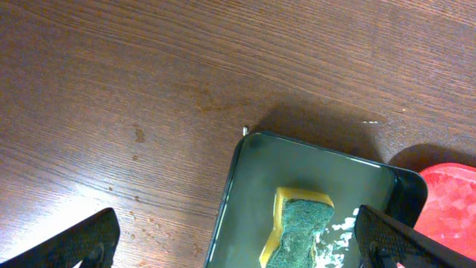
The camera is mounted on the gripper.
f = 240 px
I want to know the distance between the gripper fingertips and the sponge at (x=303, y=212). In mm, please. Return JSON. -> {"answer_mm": 165}
